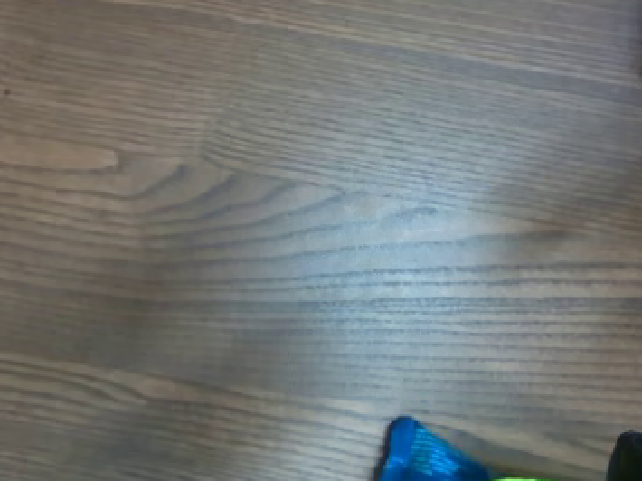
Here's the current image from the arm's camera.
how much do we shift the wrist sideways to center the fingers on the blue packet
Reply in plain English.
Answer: Roughly 8 centimeters to the right.
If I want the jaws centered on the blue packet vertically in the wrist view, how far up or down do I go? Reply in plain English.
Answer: 17 centimeters down.
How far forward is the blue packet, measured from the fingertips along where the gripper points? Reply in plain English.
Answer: About 16 centimeters.
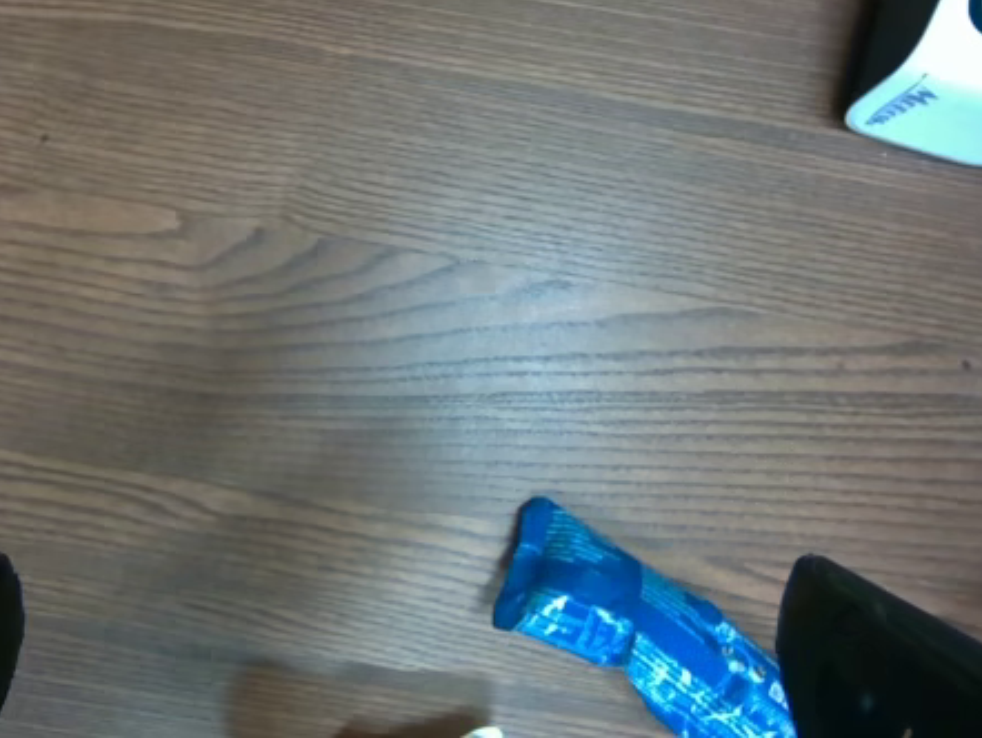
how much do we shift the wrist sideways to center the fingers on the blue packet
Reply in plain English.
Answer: Roughly 8 centimeters to the right.
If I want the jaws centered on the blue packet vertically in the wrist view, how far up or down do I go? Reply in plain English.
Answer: 16 centimeters down.
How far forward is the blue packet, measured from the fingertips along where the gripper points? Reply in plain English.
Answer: About 16 centimeters.
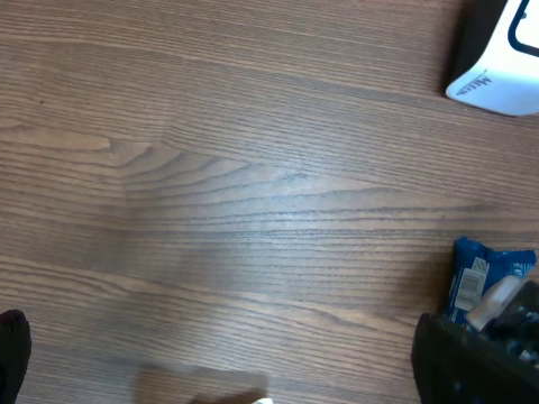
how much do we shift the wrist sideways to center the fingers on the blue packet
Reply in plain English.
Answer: Roughly 24 centimeters to the right.
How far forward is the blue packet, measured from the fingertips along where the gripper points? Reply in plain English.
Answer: About 20 centimeters.
